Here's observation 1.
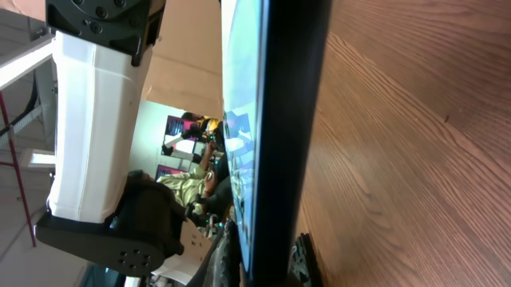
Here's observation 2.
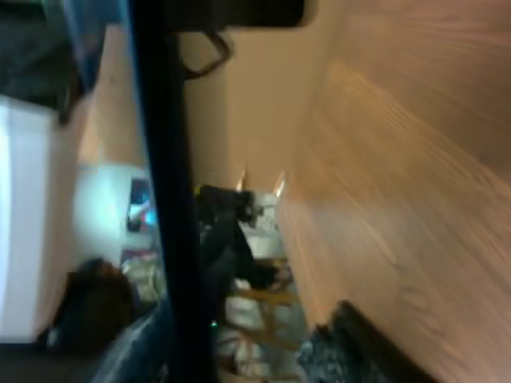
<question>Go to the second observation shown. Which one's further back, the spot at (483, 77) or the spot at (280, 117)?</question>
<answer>the spot at (280, 117)</answer>
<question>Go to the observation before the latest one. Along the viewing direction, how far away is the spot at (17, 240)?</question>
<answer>3.646 metres</answer>
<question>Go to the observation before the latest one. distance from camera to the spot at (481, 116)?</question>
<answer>0.300 metres</answer>
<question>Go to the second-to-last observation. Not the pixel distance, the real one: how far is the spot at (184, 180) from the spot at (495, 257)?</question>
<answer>2.103 metres</answer>
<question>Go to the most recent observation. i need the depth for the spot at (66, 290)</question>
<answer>0.293 metres</answer>
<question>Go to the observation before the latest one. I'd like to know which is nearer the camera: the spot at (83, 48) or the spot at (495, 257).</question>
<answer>the spot at (83, 48)</answer>
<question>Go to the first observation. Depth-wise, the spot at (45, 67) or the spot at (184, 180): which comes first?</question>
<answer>the spot at (184, 180)</answer>
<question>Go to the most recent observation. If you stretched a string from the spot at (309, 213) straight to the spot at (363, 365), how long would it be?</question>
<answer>0.657 metres</answer>
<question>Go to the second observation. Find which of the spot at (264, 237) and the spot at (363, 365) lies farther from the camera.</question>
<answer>the spot at (264, 237)</answer>
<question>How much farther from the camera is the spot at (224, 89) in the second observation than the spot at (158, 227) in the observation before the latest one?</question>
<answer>0.474 metres</answer>
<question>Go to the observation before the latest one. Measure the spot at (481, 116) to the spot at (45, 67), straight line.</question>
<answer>4.332 metres</answer>
